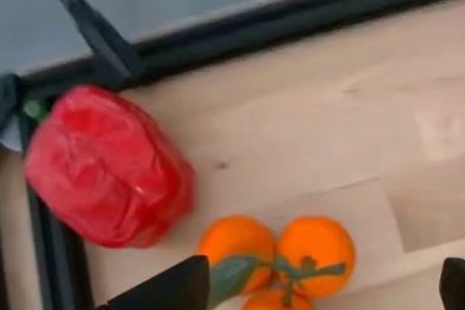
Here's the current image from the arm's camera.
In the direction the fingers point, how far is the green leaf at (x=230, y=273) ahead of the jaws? 3.4 inches
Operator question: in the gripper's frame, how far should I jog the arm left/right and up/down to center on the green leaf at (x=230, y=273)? 1.5 inches left, 1.8 inches down
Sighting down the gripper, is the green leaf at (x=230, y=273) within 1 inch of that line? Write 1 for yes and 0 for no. 0
